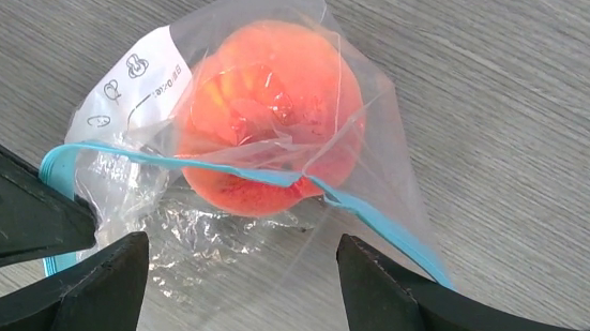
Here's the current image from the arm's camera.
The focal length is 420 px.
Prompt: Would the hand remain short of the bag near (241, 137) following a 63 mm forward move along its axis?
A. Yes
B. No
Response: B

